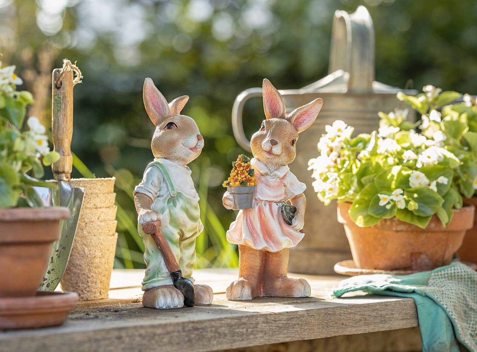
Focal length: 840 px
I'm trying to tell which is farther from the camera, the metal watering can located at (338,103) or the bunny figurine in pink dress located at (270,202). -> The metal watering can is further away.
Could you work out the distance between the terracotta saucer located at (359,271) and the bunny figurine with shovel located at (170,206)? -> The distance is about 30.3 centimetres.
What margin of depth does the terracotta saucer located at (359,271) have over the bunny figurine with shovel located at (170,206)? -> By about 17.6 centimetres.
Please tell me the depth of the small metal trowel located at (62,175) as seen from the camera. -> 97.8 centimetres or so.
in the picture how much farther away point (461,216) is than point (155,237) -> That's about 19.2 centimetres.
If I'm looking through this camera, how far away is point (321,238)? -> Close to 122.5 centimetres.
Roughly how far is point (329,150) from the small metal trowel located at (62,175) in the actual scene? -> Straight line: 35.0 centimetres.
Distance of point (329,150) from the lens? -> Close to 110.8 centimetres.
